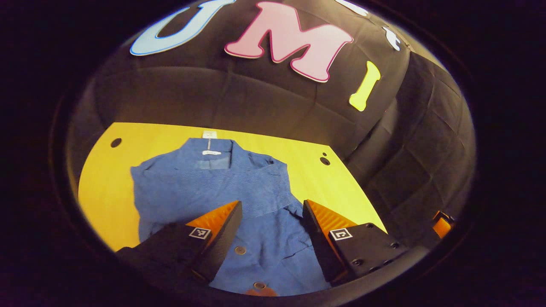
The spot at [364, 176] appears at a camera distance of 33.1 inches.
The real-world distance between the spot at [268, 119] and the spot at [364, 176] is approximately 32.7 inches.
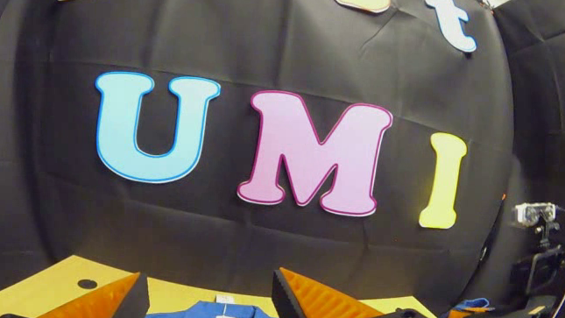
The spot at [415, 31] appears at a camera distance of 28.1 inches.
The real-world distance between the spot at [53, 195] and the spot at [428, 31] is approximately 52.6 inches.
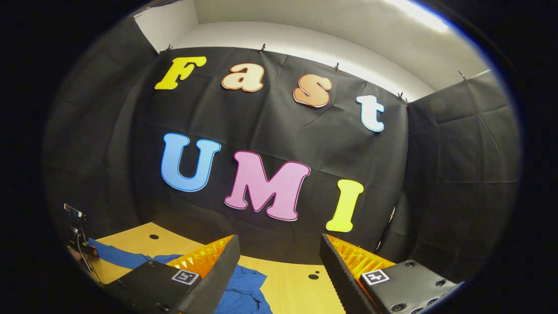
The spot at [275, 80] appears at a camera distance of 31.7 inches.
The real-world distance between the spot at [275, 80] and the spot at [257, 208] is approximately 29.7 inches.
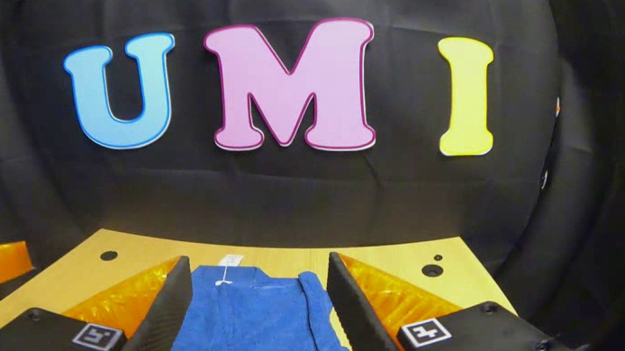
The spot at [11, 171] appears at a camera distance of 19.5 inches.
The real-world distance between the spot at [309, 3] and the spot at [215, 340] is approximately 28.9 inches.
